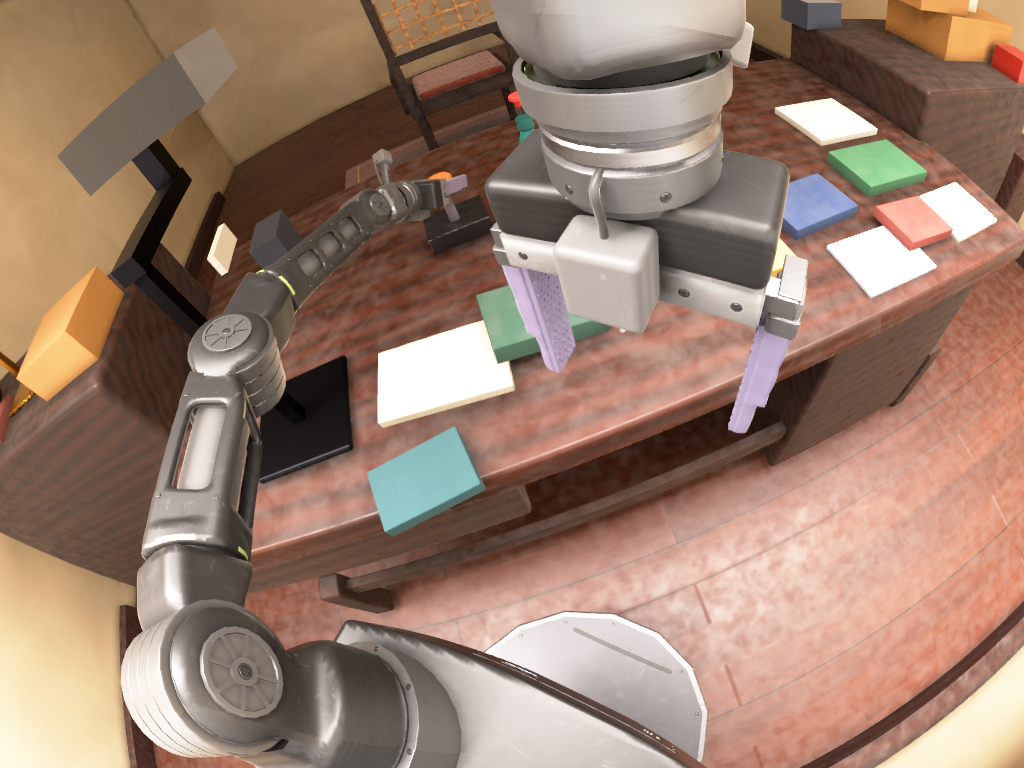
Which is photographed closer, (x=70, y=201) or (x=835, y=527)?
(x=835, y=527)

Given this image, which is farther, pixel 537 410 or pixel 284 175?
pixel 284 175

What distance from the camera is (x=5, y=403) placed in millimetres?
754

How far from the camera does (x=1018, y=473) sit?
3.099 ft

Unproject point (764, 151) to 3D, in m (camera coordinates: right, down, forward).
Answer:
(0.566, -0.521, 0.865)

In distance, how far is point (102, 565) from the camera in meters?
1.213

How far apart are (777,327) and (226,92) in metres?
5.132

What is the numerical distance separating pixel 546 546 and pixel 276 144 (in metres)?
4.618

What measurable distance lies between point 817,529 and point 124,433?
1.785 metres

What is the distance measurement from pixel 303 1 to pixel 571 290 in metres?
4.781

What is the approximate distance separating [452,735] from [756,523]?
117.9 cm

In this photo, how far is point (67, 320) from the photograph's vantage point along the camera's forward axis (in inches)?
24.57

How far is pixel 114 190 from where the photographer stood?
7.120 ft

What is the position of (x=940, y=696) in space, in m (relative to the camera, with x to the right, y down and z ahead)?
(1.141, 0.832, 0.678)

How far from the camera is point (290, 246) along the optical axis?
3.282 feet

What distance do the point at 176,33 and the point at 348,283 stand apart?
441.5cm

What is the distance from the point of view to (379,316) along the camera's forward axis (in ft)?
2.844

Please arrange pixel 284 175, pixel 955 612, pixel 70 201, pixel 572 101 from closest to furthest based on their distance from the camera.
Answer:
pixel 572 101 → pixel 955 612 → pixel 70 201 → pixel 284 175

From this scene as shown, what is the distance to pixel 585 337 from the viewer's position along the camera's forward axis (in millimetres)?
711

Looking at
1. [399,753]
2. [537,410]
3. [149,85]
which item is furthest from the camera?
[537,410]

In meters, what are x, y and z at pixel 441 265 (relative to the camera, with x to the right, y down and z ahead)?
(-0.138, -0.232, 0.898)

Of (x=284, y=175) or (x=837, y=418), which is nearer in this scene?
(x=837, y=418)

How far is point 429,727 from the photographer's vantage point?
1.000ft
